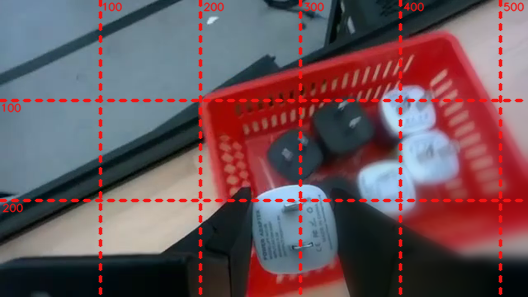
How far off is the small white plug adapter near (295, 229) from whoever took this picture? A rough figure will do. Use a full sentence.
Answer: The z-distance from the camera to the small white plug adapter near (295, 229) is 4 inches.
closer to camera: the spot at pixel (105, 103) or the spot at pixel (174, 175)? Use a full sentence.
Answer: Between the spot at pixel (105, 103) and the spot at pixel (174, 175), the one that comes first in depth is the spot at pixel (174, 175).
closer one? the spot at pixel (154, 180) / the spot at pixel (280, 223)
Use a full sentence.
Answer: Out of the spot at pixel (154, 180) and the spot at pixel (280, 223), closest to the camera is the spot at pixel (280, 223).
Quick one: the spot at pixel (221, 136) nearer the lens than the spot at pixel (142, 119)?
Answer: Yes
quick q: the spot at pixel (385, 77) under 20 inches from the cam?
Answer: Yes
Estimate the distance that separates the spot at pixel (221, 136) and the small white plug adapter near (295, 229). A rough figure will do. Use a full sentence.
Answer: The small white plug adapter near (295, 229) lies at a distance from the spot at pixel (221, 136) of about 3 inches.
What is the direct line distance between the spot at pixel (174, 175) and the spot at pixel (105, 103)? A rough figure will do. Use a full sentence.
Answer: The direct distance between the spot at pixel (174, 175) and the spot at pixel (105, 103) works out to 48 inches.
